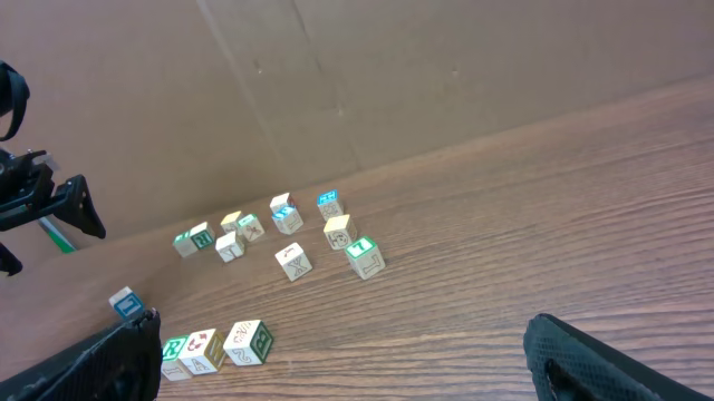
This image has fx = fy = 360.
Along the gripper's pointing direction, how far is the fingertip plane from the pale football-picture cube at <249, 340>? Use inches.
7.0
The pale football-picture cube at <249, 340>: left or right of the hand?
left
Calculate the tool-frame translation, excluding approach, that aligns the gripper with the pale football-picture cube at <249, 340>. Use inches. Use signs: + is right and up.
[-3.9, -7.4]
